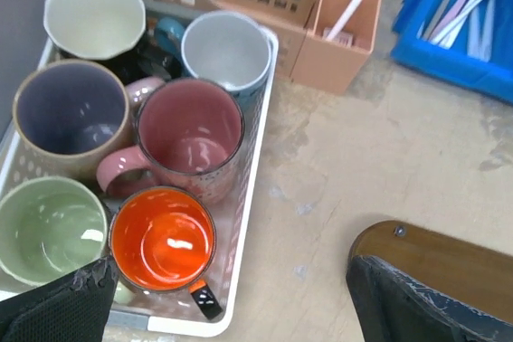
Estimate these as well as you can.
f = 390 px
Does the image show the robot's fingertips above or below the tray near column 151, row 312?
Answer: The robot's fingertips appear above the tray near column 151, row 312 in the image.
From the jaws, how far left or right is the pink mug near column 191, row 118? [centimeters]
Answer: That's 5.9 centimeters left.
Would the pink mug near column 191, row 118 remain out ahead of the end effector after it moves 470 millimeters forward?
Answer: no
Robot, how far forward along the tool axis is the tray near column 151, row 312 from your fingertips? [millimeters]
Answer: 72 millimeters along the approach axis.
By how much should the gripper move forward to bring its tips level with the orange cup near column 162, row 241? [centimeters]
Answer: Something like 14.6 centimeters.
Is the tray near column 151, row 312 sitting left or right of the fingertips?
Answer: Left, I think.
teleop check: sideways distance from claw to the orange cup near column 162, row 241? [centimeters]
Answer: 9.1 centimeters left, approximately.
